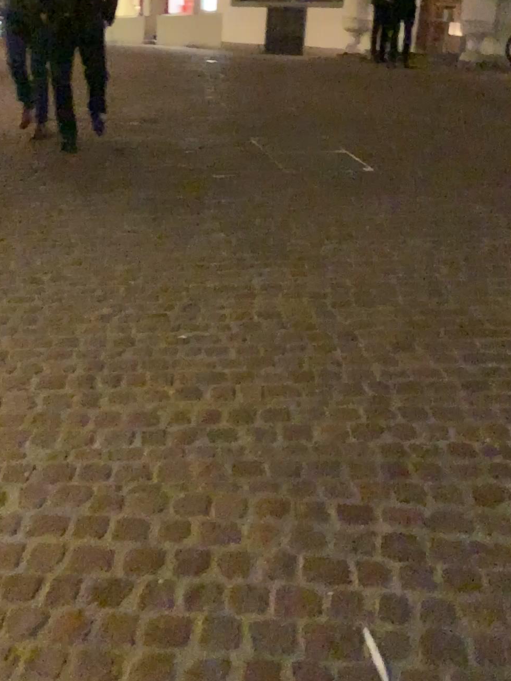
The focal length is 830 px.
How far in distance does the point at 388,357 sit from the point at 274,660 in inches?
60.0

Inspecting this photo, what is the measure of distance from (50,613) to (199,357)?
1319mm

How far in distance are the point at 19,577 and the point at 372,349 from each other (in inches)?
63.6

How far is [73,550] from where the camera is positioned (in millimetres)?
2057

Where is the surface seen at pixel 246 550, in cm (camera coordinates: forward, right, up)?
(207, -2, -51)

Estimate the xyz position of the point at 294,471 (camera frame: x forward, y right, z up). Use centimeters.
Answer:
(239, 11, -37)

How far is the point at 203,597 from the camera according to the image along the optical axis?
75.4 inches

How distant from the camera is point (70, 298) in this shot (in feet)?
11.6

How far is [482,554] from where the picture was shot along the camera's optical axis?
81.9 inches

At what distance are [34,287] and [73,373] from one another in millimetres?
872

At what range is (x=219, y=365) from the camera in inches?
117

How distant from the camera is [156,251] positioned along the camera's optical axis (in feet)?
13.4

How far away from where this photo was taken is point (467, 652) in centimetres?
179

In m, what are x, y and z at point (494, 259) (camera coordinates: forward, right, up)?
(4.09, 1.19, 0.40)

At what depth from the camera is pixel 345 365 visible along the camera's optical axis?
9.86 feet

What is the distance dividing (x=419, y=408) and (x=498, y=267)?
152 cm

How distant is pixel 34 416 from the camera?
2.63 m
